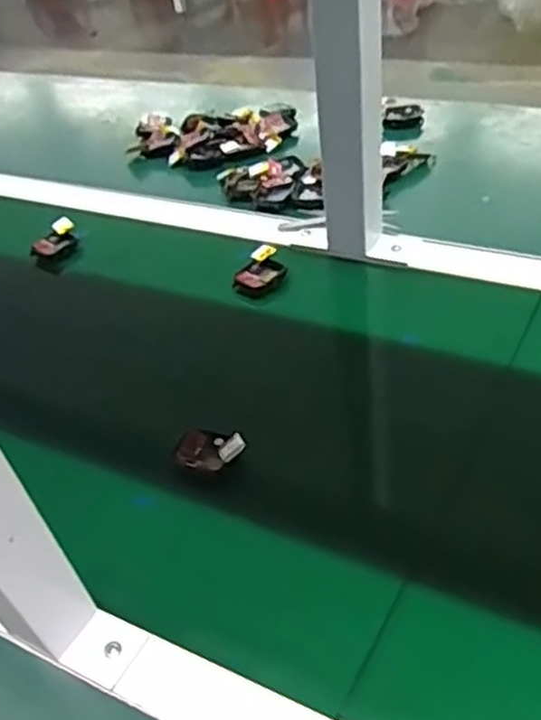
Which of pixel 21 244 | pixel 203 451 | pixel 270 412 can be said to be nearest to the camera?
pixel 203 451

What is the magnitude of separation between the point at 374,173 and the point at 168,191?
12.22 inches

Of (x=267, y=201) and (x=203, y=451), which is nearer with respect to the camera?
(x=203, y=451)

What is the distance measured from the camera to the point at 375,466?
0.84m

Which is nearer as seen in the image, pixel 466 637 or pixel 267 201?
pixel 466 637

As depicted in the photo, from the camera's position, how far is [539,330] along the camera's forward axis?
0.56 meters

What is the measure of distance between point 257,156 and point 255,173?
4.7cm

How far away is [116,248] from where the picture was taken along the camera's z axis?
30.48 inches

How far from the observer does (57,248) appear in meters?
0.75

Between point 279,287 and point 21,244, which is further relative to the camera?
point 21,244

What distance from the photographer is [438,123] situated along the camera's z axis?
2.857ft

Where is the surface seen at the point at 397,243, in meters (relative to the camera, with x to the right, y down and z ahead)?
(0.116, -0.102, 0.667)

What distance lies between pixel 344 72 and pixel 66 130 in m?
0.76

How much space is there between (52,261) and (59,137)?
2.059 ft

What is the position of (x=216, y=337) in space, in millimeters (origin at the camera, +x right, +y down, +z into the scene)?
(-51, -19, 682)

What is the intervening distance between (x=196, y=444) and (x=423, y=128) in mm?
533

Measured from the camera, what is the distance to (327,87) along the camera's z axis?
1.917ft

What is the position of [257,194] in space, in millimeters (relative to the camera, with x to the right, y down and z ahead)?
(-14, -165, 762)

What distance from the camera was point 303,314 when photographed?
678 mm

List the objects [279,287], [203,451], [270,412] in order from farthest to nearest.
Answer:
[270,412] > [279,287] > [203,451]

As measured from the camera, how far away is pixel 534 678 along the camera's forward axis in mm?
354

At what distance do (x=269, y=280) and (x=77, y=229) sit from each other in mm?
238

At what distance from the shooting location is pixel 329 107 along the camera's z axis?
0.59 meters
